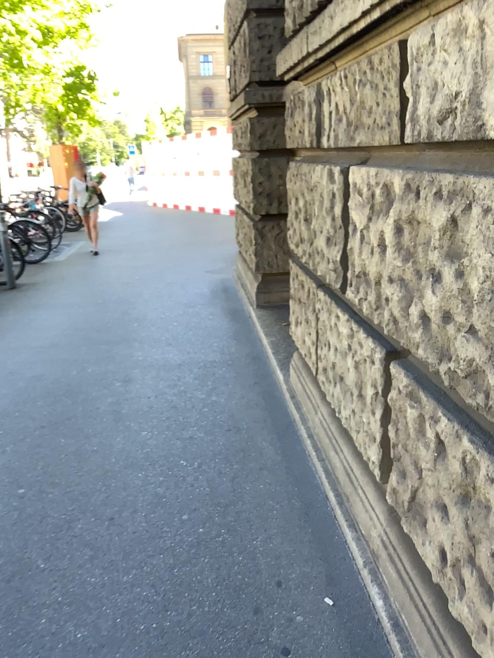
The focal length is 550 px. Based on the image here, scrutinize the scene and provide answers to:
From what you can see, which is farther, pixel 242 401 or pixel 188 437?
pixel 242 401

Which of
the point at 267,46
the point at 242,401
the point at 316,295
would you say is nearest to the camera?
the point at 316,295

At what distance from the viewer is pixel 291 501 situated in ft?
7.41

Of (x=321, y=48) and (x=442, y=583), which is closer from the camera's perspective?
(x=442, y=583)

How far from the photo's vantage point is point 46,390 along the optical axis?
11.8 ft

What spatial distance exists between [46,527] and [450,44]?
7.04ft

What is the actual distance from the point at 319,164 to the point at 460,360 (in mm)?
1322

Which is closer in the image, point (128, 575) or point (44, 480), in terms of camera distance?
point (128, 575)

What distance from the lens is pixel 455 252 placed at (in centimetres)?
111

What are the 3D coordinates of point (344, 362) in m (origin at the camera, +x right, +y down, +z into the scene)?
(0.35, 0.13, 2.02)

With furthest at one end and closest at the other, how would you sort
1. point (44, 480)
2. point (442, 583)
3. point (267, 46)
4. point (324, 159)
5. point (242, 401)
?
point (267, 46) > point (242, 401) > point (44, 480) > point (324, 159) > point (442, 583)

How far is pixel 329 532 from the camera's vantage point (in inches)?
80.7

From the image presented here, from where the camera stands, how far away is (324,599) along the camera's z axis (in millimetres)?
1762

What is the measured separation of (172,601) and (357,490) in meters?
0.73

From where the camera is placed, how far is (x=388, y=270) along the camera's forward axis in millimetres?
1513

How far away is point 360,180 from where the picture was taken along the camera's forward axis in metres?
1.70

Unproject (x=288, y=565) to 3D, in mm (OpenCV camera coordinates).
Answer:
(139, 826, 1917)

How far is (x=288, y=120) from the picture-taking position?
2.68 meters

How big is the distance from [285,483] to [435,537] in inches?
43.9

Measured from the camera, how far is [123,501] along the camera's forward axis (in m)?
2.35

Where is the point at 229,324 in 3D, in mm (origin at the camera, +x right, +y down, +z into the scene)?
(-161, -27, 4676)

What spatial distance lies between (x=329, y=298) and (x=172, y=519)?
1.08 meters

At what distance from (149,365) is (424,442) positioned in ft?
9.17
